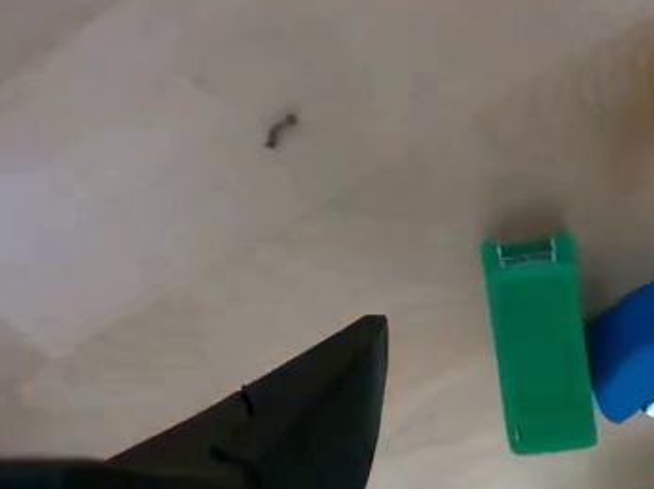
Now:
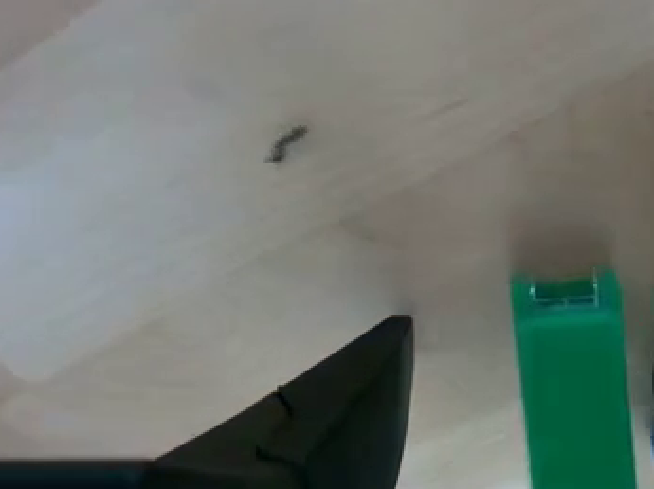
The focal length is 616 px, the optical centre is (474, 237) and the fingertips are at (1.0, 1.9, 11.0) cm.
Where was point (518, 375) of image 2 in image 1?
[489, 322]
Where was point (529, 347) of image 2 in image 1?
[499, 298]
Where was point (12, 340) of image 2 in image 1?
[33, 321]
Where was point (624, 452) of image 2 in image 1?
[582, 376]
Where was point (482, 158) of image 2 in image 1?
[451, 139]
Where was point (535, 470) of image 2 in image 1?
[510, 398]
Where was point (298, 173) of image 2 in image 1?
[291, 157]
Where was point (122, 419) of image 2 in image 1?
[135, 390]
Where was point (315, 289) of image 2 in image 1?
[310, 261]
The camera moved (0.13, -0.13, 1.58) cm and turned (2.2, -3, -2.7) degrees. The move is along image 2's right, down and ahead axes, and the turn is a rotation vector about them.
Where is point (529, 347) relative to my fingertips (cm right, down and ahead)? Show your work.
Match in image 1: (499, 298)
Lens distortion: small
Without the rotation = (499, 298) rotated by (-2.2, 3, 2.7) degrees = (528, 324)
Disparity in y = 324 - 347 = -23 px
Pixels from centre = 324 - 237 = 87 px
Depth = (focal length · move down - pixels from centre · move ahead) / disparity = (616 · (-0.13) - 87 · 1.58) / (-23) = (-80.08 - 137.46) / (-23) = -217.54 / (-23) = 9.5 cm
Right of the camera = (x - centre x) · depth / focal length = (529 - 474) · 9.5 / 616 = 0.8 cm
Down from the camera = (y - centre y) · depth / focal length = (347 - 237) · 9.5 / 616 = 1.7 cm
From the fingertips = (right, down, depth) - fingertips = (0.8, 1.7, 9.5) - (1.0, 1.9, 11.0) = (-0.2, -0.2, -1.5) cm
Between the fingers? yes
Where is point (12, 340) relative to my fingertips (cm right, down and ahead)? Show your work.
Match in image 1: (33, 321)
Lens distortion: small
Without the rotation = (33, 321) rotated by (-2.2, 3, 2.7) degrees = (74, 322)
Disparity in x = 74 - 12 = 62 px
Pixels from centre = 74 - 474 = -400 px
Depth = (focal length · move right - pixels from centre · move ahead) / disparity = (616 · 0.13 - (-400) · 1.58) / 62 = (80.08 - (-632)) / 62 = 712.08 / 62 = 11.5 cm
Right of the camera = (x - centre x) · depth / focal length = (12 - 474) · 11.5 / 616 = -8.6 cm
Down from the camera = (y - centre y) · depth / focal length = (340 - 237) · 11.5 / 616 = 1.9 cm
From the fingertips = (right, down, depth) - fingertips = (-8.6, 1.9, 11.5) - (1.0, 1.9, 11.0) = (-9.6, 0.0, 0.5) cm
Between the fingers? no
